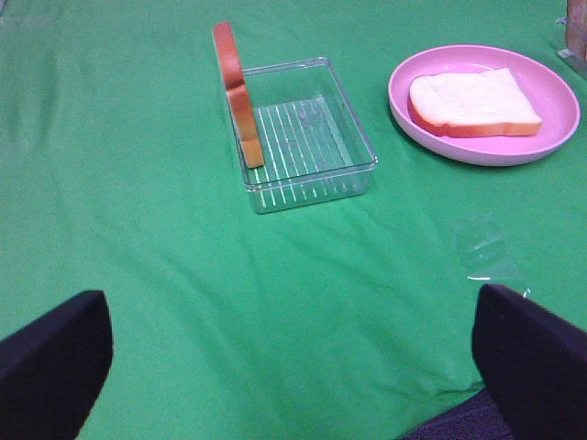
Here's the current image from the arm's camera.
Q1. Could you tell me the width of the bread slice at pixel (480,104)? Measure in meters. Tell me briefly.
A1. Measured across, the bread slice at pixel (480,104) comes to 0.133 meters.

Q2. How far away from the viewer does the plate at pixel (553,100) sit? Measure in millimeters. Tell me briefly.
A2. The plate at pixel (553,100) sits 541 millimeters from the camera.

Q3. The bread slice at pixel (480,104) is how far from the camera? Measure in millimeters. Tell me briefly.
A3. In camera coordinates, the bread slice at pixel (480,104) has a depth of 519 millimeters.

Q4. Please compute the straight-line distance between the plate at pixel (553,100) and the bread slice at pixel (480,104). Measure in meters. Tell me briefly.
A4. From the plate at pixel (553,100) to the bread slice at pixel (480,104) it is 0.099 meters.

